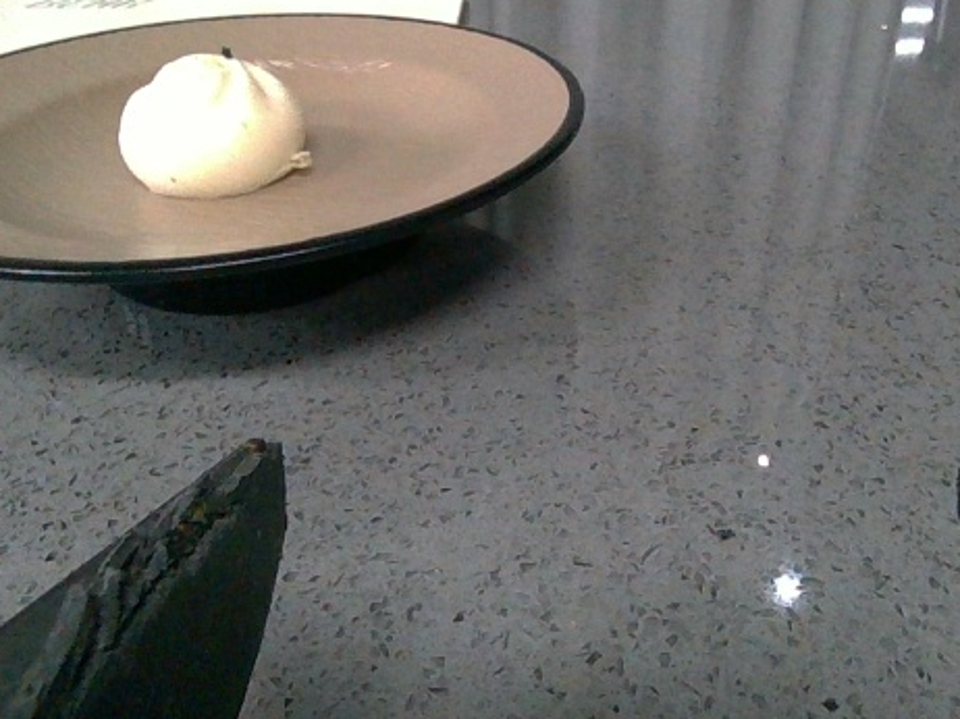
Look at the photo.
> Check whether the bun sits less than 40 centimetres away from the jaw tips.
Yes
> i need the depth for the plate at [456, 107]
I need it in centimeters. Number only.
31.5
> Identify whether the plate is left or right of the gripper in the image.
left
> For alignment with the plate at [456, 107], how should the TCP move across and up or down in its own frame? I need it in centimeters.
left by 3.9, down by 3.1
